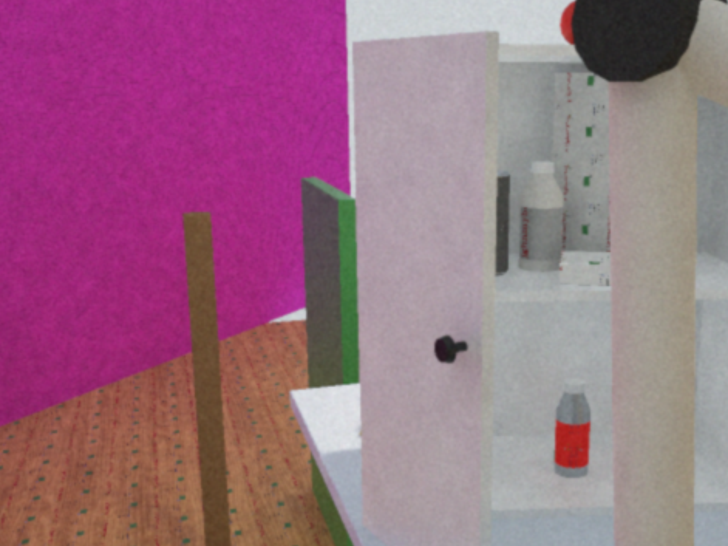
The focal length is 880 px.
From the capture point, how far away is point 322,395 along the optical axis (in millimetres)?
1585

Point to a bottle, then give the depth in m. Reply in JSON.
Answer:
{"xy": [541, 221], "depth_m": 1.137}

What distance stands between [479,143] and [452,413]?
0.907ft

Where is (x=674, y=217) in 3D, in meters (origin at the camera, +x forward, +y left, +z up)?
(0.598, -0.218, 0.040)

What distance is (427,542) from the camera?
3.138 feet

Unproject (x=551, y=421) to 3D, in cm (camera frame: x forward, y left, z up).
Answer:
(133.1, -29.0, -23.0)

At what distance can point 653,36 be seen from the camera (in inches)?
22.13

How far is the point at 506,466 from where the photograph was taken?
4.030ft

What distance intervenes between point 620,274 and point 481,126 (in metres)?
0.22

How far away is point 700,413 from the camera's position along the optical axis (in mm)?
1296

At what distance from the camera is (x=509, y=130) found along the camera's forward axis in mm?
1242

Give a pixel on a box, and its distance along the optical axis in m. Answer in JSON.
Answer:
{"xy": [585, 268], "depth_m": 1.063}

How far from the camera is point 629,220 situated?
608 mm

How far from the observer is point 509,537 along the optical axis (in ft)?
3.46
